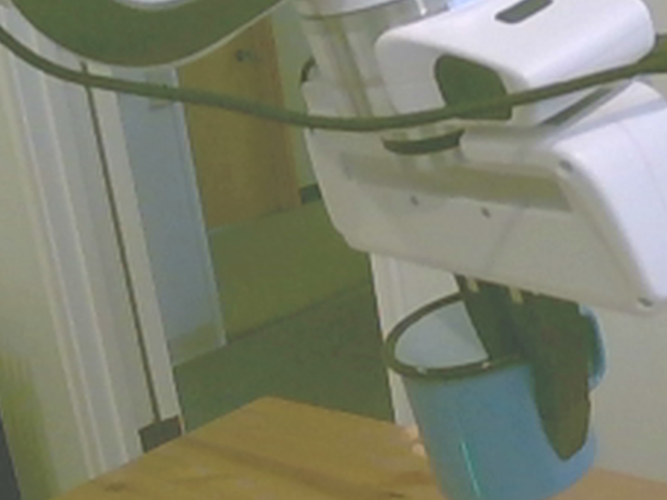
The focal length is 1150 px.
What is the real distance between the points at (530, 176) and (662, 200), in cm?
5.1
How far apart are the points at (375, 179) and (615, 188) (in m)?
0.144
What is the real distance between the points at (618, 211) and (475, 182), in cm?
7.9
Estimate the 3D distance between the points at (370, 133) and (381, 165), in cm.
1.7
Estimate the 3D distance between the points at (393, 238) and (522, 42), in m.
0.152
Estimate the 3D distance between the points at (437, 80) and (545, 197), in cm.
5.8
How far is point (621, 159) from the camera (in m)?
0.377
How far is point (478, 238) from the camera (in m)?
0.455
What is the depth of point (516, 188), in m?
0.424
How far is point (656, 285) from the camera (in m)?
0.393
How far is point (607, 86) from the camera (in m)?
0.389
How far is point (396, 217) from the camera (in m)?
0.495
